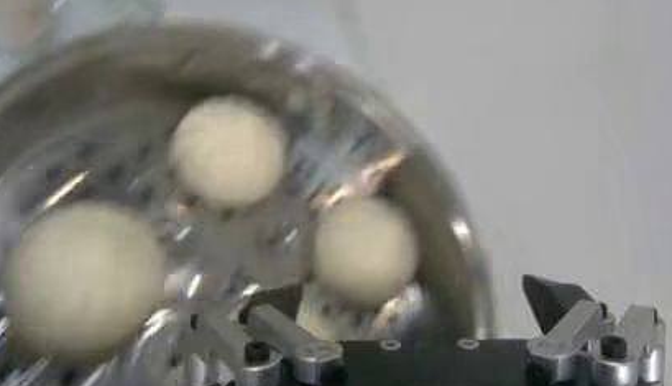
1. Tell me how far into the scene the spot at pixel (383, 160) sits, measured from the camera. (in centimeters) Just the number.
41.0
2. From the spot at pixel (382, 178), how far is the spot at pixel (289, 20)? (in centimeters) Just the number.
41.0
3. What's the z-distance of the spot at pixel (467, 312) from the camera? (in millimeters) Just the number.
354
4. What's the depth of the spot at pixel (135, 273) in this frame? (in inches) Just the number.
11.4
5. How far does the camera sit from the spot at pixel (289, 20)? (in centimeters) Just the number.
74.2
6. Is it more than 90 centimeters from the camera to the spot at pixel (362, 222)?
No
